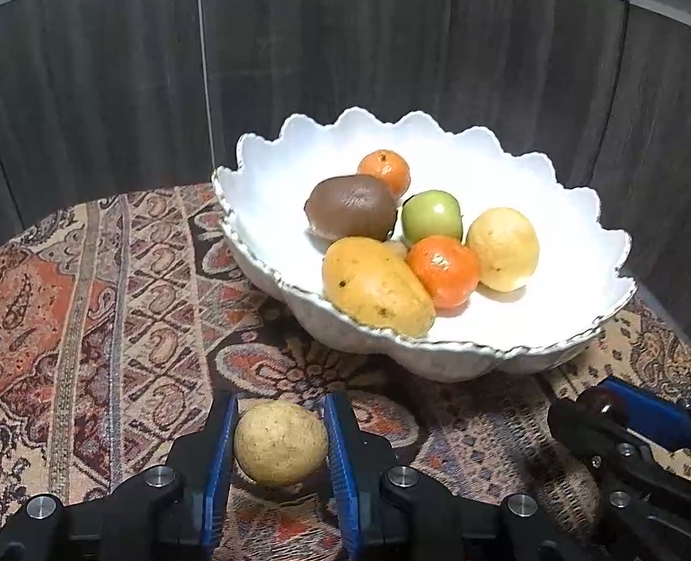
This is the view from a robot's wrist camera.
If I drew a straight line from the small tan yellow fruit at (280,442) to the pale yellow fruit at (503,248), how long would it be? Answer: Approximately 19.1 centimeters.
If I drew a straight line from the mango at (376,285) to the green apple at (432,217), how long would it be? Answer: Approximately 7.9 centimeters.
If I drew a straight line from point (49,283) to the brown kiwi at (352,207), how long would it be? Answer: Approximately 22.5 centimeters.
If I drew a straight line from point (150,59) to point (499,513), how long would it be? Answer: Approximately 68.1 centimeters.
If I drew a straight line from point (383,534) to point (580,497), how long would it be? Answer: Approximately 16.6 centimeters.
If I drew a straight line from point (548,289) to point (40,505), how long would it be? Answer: Approximately 29.9 centimeters.
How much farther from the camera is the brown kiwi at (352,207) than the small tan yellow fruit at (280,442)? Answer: Approximately 15.7 centimeters.
